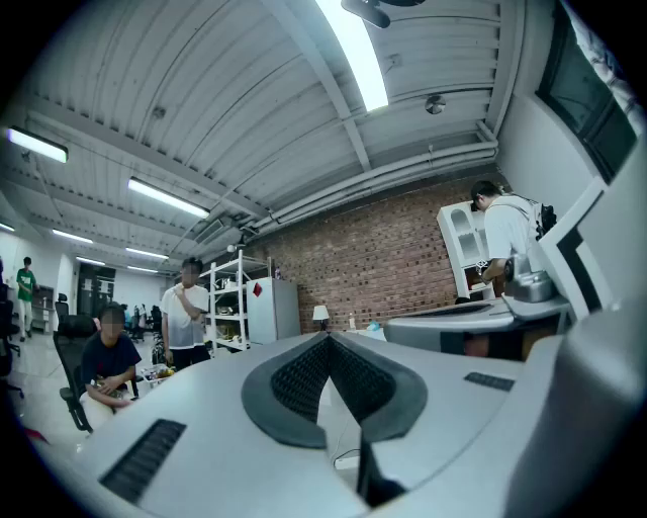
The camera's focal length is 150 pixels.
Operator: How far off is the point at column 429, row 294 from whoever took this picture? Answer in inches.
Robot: 61.1 in
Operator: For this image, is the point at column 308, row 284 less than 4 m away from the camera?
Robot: Yes
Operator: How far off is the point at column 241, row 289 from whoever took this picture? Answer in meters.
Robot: 1.984 m
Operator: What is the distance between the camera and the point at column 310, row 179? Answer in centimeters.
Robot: 219.4 cm
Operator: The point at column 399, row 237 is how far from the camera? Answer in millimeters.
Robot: 1834 mm
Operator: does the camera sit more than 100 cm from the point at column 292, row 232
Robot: Yes
